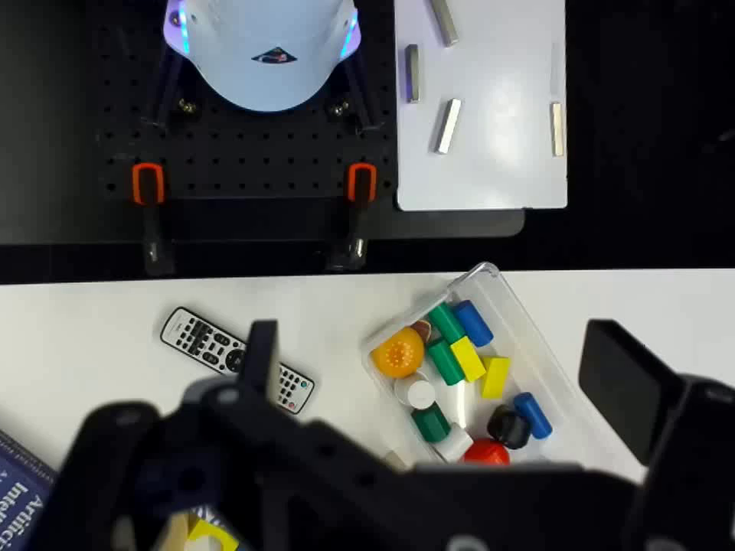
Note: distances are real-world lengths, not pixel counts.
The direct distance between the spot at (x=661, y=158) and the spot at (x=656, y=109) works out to 142 mm.
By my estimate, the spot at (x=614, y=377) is 146 mm from the camera.
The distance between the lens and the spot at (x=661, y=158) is 1716 mm.
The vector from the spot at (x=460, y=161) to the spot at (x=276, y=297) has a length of 271 mm.
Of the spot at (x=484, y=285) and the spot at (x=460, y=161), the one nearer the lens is the spot at (x=460, y=161).
